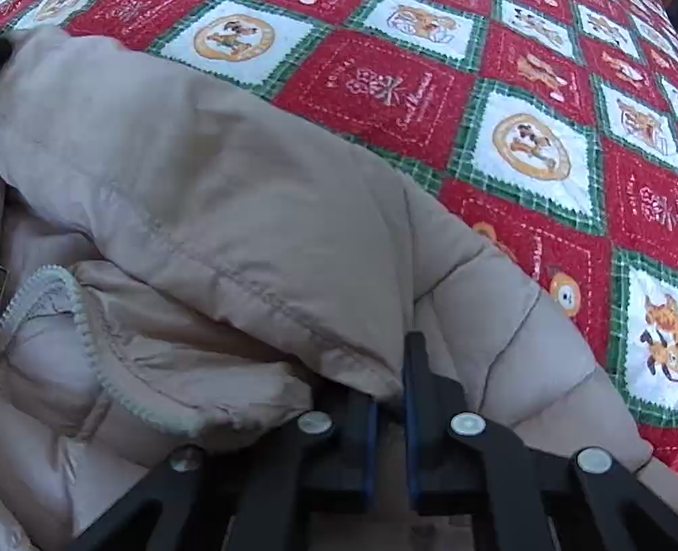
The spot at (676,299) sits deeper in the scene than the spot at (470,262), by 3cm.
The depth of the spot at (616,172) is 20cm.
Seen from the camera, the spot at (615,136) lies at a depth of 22cm.
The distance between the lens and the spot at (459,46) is 24cm.
